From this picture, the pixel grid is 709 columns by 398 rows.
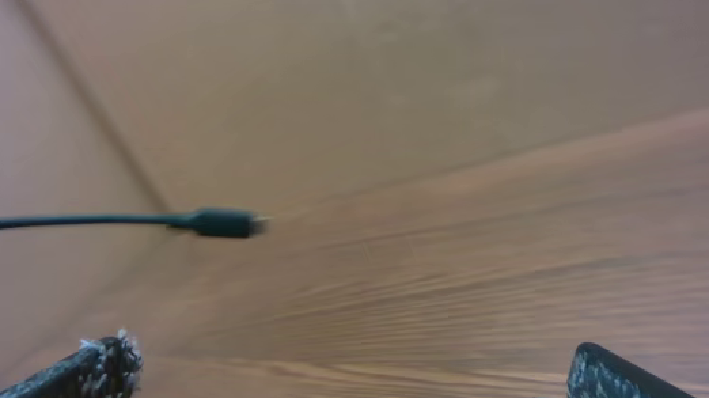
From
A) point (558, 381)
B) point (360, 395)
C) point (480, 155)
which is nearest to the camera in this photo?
point (558, 381)

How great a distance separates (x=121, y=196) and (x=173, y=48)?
0.395 metres

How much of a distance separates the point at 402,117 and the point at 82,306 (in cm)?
76.5

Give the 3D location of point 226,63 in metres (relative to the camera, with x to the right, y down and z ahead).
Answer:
(-0.222, -0.235, 0.765)

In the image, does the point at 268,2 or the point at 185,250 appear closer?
the point at 268,2

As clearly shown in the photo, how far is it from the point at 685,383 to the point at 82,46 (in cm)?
108.5

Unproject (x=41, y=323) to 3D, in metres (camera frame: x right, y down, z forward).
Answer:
(-0.608, 0.243, 0.852)

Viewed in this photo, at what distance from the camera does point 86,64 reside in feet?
3.050

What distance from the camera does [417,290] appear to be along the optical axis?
449 mm

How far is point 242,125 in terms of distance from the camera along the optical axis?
32.32 inches

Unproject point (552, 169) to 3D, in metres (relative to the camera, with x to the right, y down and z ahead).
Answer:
(0.243, -0.037, 0.539)

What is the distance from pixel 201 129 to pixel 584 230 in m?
0.713

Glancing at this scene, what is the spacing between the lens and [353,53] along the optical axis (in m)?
0.653

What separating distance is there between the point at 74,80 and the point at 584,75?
101.5 centimetres

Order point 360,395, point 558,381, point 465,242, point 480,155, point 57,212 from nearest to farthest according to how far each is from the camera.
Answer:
point 558,381
point 360,395
point 465,242
point 480,155
point 57,212

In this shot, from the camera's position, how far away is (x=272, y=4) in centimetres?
67.1

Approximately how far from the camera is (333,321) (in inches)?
18.48

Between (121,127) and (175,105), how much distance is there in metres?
0.202

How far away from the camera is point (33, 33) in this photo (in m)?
0.943

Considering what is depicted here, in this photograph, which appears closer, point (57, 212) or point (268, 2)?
point (268, 2)

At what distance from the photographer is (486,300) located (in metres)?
0.389

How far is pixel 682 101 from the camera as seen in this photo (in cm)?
50.2

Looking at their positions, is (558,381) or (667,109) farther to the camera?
(667,109)
